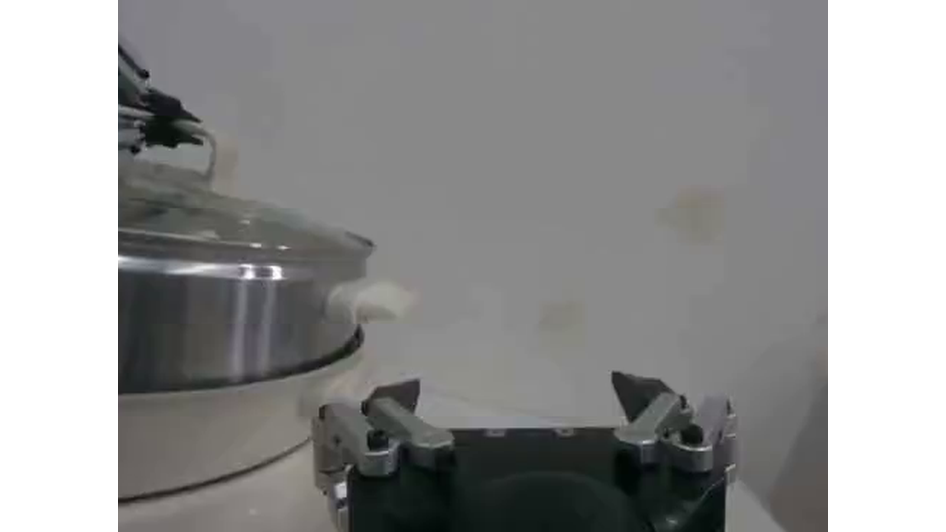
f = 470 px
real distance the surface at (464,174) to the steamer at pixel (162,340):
47.1 centimetres
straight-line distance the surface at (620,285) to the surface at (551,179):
17.3 centimetres
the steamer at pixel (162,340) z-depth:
22.3 centimetres
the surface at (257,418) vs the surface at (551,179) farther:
the surface at (551,179)
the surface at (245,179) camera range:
67.3 centimetres
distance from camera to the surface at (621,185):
62.8 centimetres
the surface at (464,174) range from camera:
64.5 centimetres
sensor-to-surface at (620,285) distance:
63.9 centimetres
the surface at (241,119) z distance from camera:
66.5 centimetres
